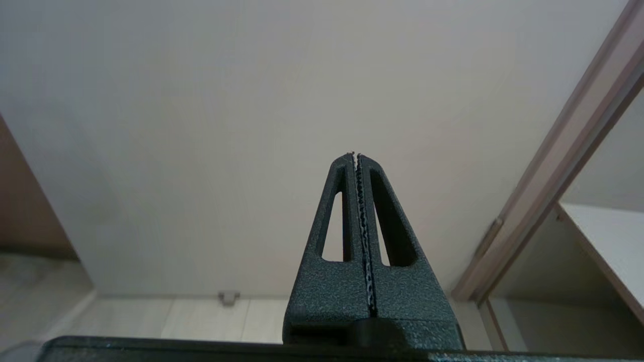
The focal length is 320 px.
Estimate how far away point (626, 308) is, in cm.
77.6
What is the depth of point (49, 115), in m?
0.509
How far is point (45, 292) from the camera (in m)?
0.829
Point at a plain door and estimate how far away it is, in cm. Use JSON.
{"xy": [251, 100], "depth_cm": 49.1}
